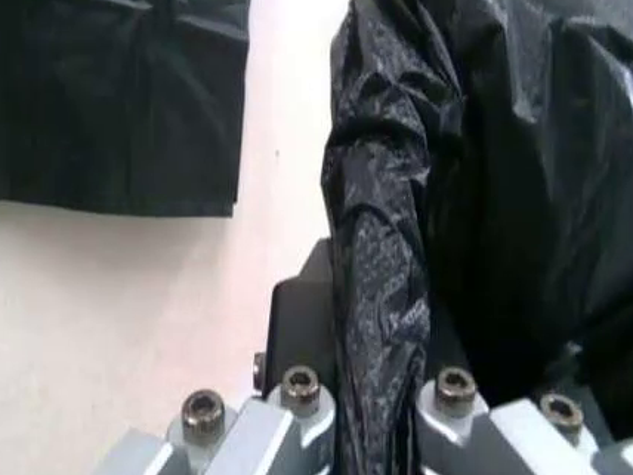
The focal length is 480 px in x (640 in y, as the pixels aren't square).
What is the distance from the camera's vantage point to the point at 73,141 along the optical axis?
0.351 metres

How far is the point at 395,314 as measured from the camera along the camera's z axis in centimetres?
9.3

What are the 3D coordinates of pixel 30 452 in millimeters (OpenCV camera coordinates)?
(-256, 144, 408)

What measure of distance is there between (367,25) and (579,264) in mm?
72

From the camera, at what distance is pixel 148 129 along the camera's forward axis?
374mm

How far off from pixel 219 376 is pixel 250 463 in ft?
1.501

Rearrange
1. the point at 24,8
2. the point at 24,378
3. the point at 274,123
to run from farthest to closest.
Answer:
the point at 274,123 > the point at 24,378 > the point at 24,8

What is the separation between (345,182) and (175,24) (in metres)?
0.309

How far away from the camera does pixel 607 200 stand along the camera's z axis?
0.122 metres

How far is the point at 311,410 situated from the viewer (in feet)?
0.283

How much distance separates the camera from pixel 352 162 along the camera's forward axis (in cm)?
10.8

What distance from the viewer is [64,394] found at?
1.360 ft

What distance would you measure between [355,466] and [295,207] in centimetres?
43.6

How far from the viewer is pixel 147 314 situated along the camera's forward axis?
0.446 m

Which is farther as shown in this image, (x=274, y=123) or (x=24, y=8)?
(x=274, y=123)

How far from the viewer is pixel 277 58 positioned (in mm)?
467

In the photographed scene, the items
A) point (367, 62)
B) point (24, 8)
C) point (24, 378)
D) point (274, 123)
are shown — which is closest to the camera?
point (367, 62)

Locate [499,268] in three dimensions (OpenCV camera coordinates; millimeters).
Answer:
(50, 6, 130)

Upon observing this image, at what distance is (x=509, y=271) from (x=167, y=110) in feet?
1.029

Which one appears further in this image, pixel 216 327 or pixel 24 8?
pixel 216 327

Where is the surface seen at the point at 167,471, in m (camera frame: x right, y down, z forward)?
(-0.024, 0.028, 0.074)

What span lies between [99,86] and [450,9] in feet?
1.014

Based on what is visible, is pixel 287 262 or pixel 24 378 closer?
pixel 24 378
